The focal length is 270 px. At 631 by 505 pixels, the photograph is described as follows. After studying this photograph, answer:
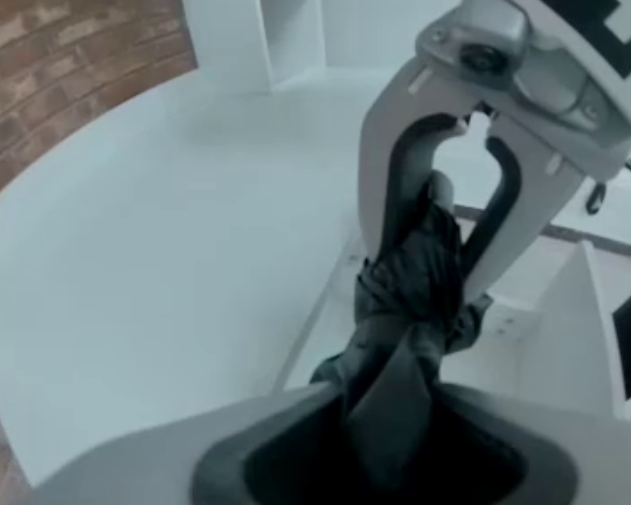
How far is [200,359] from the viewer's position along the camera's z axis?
0.675 ft

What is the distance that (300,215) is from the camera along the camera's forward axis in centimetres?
29.7

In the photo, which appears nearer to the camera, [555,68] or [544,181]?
[555,68]

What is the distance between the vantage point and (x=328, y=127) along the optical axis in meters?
0.435

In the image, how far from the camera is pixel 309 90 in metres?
0.593

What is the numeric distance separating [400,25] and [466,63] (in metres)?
1.015

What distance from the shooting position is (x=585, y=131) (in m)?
0.069

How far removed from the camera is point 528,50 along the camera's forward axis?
65 millimetres

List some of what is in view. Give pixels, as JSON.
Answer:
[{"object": "folded black umbrella", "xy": [407, 307]}]

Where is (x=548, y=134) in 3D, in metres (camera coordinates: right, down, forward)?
(0.095, -0.051, 0.081)

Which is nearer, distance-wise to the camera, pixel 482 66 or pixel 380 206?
pixel 482 66

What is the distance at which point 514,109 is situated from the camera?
8.6cm

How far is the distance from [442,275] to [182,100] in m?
0.739

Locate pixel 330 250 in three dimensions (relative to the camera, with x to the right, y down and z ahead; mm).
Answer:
(14, -2, 257)

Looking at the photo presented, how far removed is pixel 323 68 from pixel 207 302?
2.632ft

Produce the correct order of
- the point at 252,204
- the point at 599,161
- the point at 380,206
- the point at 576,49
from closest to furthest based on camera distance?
the point at 576,49
the point at 599,161
the point at 380,206
the point at 252,204

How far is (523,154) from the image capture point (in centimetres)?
9.2

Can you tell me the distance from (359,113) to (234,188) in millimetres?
285
